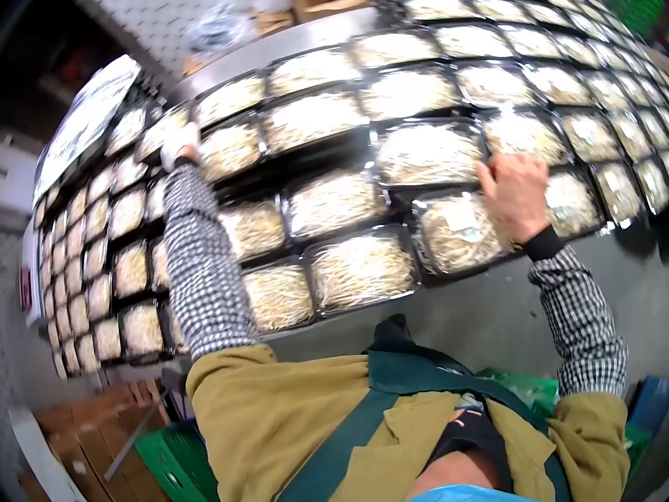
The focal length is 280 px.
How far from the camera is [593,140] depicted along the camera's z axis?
1.050 feet

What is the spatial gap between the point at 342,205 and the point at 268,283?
18.5 centimetres

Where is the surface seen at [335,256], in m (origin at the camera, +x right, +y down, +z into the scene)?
(0.001, 0.009, 0.455)

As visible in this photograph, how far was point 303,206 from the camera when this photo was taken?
472 millimetres

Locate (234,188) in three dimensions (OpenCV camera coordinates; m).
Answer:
(-0.200, -0.123, 0.512)

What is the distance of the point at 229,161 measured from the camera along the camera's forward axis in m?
0.438

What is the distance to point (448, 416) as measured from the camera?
0.205 m

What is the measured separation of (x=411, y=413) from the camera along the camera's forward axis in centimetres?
20.5

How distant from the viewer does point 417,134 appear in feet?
1.300

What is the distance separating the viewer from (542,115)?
0.362 meters

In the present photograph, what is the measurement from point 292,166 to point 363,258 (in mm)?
218

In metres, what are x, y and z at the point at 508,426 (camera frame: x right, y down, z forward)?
(0.155, 0.161, 0.175)

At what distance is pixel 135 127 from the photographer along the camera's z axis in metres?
0.528

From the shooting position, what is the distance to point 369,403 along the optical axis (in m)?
0.246

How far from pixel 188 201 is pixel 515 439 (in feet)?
1.510

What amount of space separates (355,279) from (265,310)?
16.8cm

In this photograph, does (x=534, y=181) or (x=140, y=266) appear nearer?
(x=534, y=181)

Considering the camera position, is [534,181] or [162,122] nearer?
[534,181]

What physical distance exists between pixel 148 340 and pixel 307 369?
46.6 cm

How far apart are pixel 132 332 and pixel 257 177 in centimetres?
47.8
